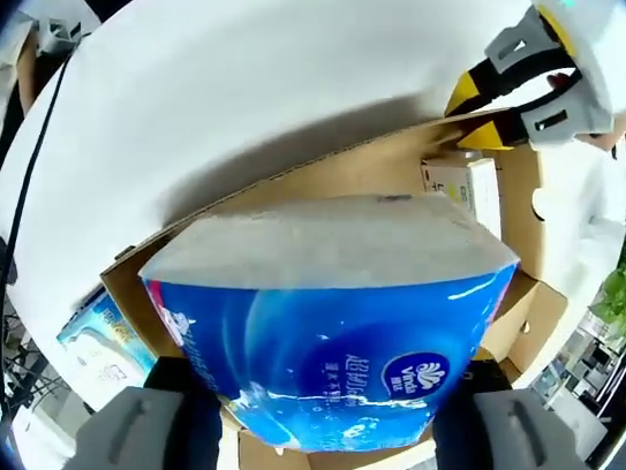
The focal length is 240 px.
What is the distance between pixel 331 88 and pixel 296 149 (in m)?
0.059

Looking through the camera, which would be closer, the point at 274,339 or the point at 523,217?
the point at 274,339

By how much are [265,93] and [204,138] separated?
0.059 m

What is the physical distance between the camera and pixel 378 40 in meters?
0.159

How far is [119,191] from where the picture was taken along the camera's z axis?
0.163 meters

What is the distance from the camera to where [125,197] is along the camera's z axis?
165mm

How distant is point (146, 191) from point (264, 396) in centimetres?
18.5

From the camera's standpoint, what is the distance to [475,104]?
0.436ft

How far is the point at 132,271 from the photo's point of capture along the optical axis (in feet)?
0.390

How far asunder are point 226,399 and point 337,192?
16.0 centimetres

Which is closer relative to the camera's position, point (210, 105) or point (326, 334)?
point (326, 334)

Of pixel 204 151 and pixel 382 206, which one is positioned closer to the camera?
pixel 382 206

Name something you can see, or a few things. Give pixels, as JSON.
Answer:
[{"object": "cable", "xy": [27, 181]}]

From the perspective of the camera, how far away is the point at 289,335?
5.1 centimetres

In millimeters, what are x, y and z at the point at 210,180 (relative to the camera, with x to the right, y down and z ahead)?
(-80, -43, 175)

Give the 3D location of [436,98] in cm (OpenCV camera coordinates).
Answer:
(11.6, -12.9, 18.2)

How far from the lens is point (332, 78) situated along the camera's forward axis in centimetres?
16.6

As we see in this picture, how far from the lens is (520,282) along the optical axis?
15.9 cm
